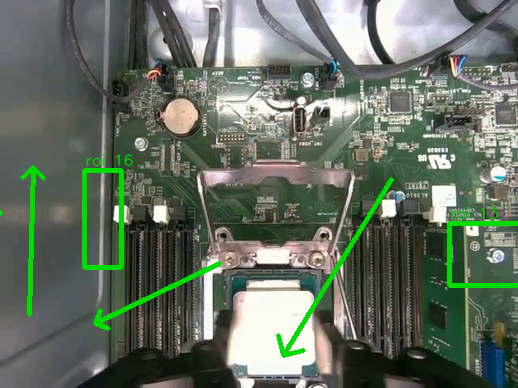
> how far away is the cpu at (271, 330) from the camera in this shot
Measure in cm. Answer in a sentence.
The distance from the camera to the cpu at (271, 330) is 16.3 centimetres.
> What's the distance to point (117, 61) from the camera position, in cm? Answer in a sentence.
Point (117, 61) sits 18.7 centimetres from the camera.
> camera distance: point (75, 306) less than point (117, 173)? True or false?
true
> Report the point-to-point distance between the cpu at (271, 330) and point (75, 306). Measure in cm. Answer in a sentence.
The estimated distance from point (75, 306) to the cpu at (271, 330) is 9.5 centimetres.
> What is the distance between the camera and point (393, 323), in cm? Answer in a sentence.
The estimated depth of point (393, 323) from the camera is 17.0 centimetres.
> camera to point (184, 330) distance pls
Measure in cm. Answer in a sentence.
The camera sees point (184, 330) at a depth of 17.4 centimetres.
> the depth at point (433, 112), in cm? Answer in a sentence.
From where the picture was taken, point (433, 112) is about 17.8 centimetres away.
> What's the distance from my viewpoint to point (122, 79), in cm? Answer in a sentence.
The camera depth at point (122, 79) is 18.3 centimetres.
